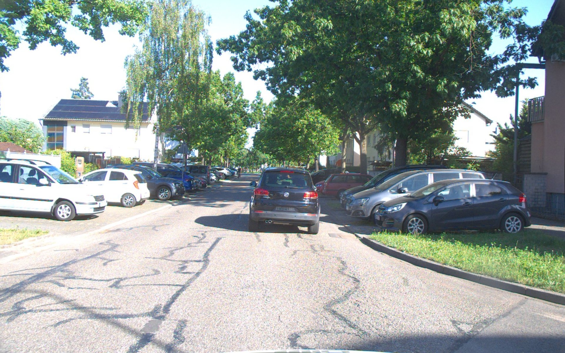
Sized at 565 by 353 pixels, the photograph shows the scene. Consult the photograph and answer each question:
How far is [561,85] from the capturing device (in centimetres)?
1987

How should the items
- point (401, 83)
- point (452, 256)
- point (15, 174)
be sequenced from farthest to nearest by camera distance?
1. point (401, 83)
2. point (15, 174)
3. point (452, 256)

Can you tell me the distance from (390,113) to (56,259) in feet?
45.1

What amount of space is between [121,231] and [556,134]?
58.1ft

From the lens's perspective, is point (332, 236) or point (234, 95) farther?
point (234, 95)

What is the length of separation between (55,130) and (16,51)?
165ft

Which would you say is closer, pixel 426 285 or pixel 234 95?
pixel 426 285

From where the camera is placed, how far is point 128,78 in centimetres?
2539

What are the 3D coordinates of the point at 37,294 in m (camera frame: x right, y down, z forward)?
(-3.15, 1.45, 6.00)

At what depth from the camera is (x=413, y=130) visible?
2048 cm

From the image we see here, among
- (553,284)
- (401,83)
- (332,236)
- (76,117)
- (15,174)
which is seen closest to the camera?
(553,284)

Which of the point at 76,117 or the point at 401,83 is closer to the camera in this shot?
the point at 401,83

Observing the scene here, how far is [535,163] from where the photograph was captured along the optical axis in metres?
22.1

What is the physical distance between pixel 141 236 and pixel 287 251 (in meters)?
4.09

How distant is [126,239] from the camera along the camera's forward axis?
11335 mm

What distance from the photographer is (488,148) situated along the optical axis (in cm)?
4490

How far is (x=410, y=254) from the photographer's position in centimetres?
924

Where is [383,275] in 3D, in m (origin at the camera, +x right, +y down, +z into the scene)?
(1.49, 1.50, 7.32)

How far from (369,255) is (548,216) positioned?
39.6 ft

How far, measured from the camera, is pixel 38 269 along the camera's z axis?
25.3 feet

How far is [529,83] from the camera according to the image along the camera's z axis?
53.1 feet

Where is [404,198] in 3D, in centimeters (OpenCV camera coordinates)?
(319, 64, 1290)

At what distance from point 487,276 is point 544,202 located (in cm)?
1559
